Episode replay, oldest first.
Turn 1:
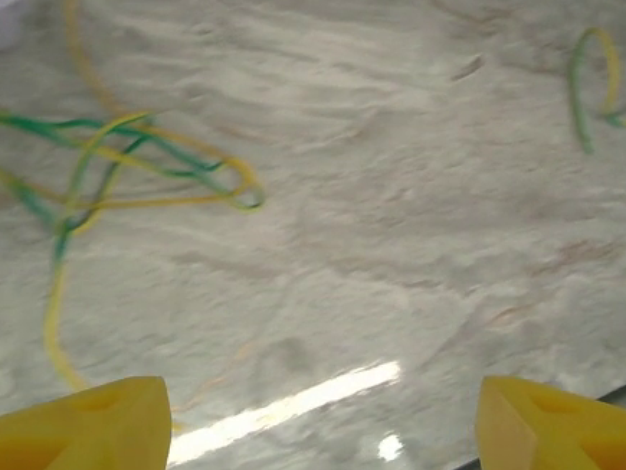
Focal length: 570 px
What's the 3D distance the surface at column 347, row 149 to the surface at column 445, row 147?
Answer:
57 millimetres
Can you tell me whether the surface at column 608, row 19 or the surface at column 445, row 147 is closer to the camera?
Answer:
the surface at column 445, row 147
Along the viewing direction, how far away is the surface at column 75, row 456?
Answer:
68 millimetres
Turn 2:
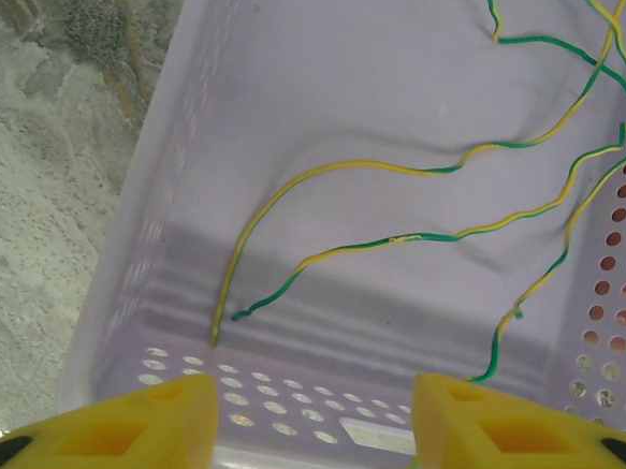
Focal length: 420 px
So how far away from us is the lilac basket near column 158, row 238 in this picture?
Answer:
188 millimetres
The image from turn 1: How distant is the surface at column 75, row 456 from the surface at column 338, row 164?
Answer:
205 millimetres
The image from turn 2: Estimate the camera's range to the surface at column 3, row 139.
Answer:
171 millimetres
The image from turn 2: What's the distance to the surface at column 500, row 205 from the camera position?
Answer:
244 millimetres
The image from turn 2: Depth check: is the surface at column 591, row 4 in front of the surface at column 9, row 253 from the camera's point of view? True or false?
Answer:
false
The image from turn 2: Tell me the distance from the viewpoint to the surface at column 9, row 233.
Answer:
172 millimetres
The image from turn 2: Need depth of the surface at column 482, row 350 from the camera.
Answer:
242 millimetres
